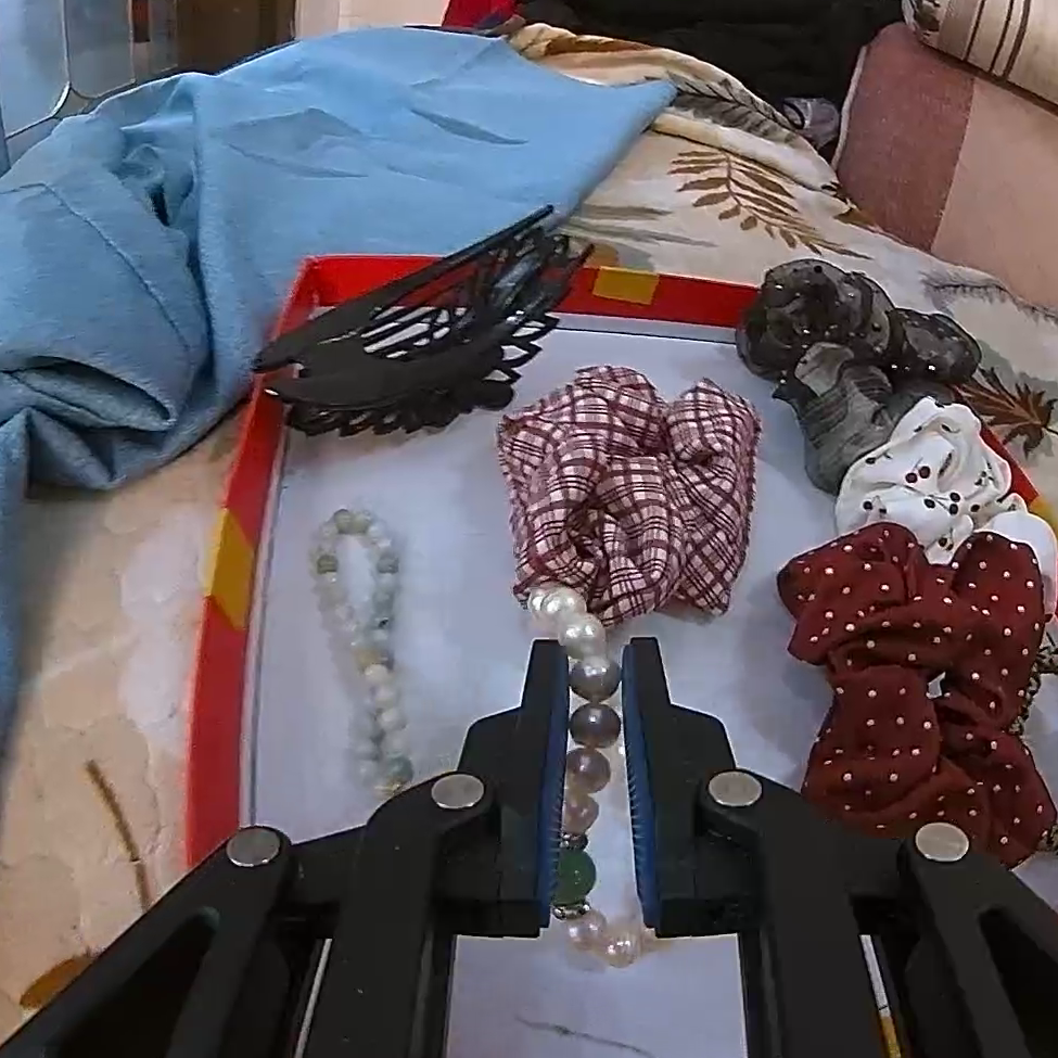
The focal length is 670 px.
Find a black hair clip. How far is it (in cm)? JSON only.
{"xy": [441, 340], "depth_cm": 19.3}
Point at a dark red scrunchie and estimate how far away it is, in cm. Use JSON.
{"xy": [887, 620], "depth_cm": 14.3}
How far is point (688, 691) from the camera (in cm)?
16.0
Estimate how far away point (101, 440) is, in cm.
16.1
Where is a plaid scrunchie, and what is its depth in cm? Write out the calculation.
Location: (628, 487)
Endpoints: (507, 484), (750, 510)
Span in pixels = √((750 − 507)² + (510 − 484)²) = 244 px
Real span ≈ 6.2 cm
Distance = focal length × real span / span in pixels = 670 × 6.2 / 244 = 17.0 cm
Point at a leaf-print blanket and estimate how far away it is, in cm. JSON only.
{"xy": [718, 198], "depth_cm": 42.5}
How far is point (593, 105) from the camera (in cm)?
44.6
